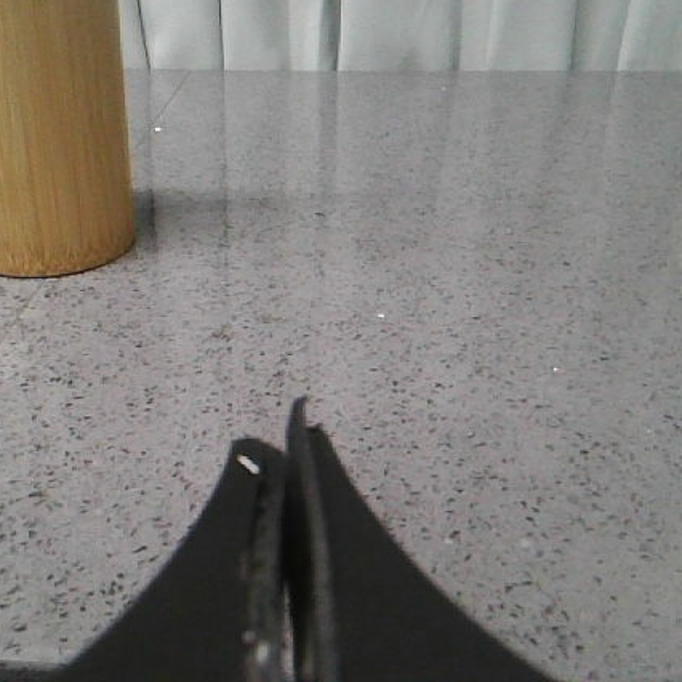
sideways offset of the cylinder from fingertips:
9.9cm to the left
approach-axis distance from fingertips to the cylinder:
22.6cm
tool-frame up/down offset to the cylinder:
2.3cm up
